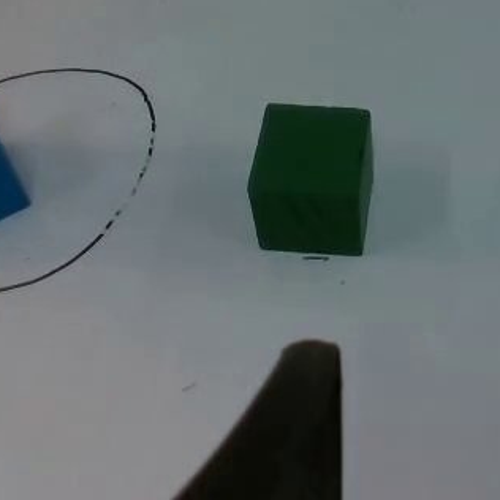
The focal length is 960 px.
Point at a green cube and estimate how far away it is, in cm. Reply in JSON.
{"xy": [312, 168], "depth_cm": 41.5}
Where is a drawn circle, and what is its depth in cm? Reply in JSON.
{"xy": [65, 182], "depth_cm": 48.3}
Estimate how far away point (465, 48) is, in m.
0.531
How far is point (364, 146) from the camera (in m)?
0.423
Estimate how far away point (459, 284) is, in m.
0.432
